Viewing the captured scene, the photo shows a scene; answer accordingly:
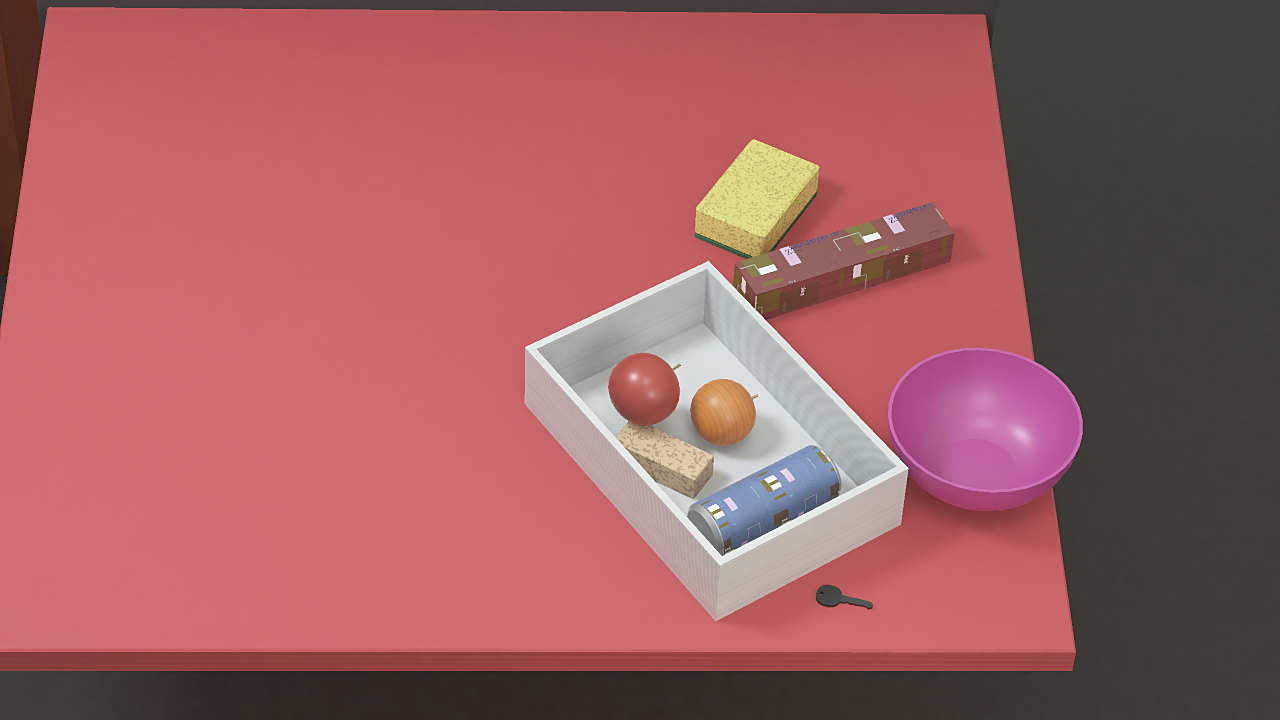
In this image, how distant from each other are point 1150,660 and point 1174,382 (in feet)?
1.387

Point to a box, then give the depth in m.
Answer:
(845, 261), 3.120 m

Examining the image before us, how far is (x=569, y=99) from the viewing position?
3320 mm

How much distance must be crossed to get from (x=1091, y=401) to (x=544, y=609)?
123.1cm

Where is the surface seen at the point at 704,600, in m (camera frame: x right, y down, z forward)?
(0.055, 0.206, 2.876)

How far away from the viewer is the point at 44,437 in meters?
2.994

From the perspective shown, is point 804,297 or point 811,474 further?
point 804,297

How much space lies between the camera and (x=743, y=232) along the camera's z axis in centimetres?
315.1

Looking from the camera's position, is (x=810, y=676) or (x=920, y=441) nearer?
(x=920, y=441)

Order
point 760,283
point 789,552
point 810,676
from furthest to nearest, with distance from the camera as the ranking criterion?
point 810,676 > point 760,283 > point 789,552

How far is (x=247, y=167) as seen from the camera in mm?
3240

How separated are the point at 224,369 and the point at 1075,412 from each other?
77.0 centimetres

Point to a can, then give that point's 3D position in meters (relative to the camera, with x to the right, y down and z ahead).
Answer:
[766, 499], at (0.109, 0.121, 2.901)

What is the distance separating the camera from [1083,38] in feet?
14.350

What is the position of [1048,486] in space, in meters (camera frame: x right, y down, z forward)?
(0.355, 0.110, 2.916)

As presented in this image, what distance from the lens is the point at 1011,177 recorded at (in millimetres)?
4190

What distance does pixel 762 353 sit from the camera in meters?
3.033

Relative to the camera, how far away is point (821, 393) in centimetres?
296.6

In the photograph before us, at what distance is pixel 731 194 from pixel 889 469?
15.20 inches
